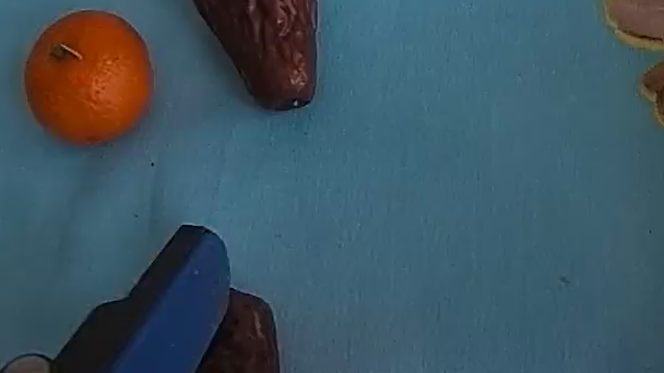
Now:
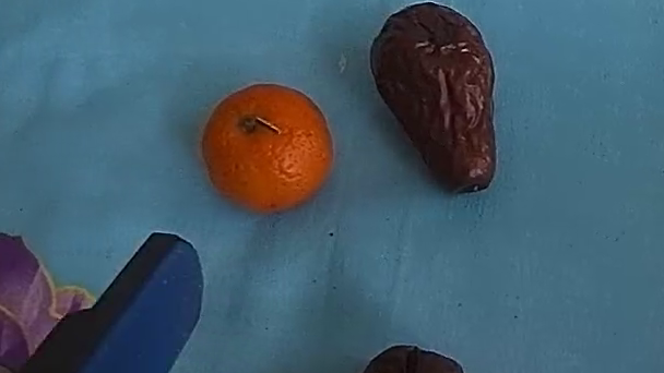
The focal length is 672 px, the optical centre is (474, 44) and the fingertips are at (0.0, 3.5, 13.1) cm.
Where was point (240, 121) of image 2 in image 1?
[51, 51]
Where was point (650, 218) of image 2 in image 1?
[499, 128]
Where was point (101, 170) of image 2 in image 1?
out of view
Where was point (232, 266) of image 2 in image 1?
[60, 205]
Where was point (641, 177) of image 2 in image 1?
[491, 81]
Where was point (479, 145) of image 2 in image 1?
[292, 54]
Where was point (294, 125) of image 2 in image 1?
[99, 49]
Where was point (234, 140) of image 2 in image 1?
[46, 71]
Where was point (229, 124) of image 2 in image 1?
[44, 55]
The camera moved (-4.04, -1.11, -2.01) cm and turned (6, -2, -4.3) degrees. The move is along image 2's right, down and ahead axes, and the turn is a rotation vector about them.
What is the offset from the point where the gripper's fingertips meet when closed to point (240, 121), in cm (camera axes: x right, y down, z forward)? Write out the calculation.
Same point in image 1: (51, 51)
Lens distortion: too large to triangulate
Estimated depth ~ 17.0 cm
Right of the camera ~ -6.2 cm
Down from the camera ~ 2.1 cm
From the fingertips = (right, down, depth) - fingertips = (-6.2, 2.1, 17.0) - (0.0, 3.5, 13.1) = (-6.2, -1.4, 3.9) cm
Would closing now pinch that exact spot? no
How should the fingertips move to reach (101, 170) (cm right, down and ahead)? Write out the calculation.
Same point in image 1: out of view, so can't triangulate
Estimated depth ~ 17.8 cm
Right of the camera ~ -11.3 cm
Down from the camera ~ 3.8 cm
From the fingertips = (right, down, depth) - fingertips = (-11.3, 3.8, 17.8) - (0.0, 3.5, 13.1) = (-11.3, 0.3, 4.7) cm
Would closing now pinch that exact spot? no
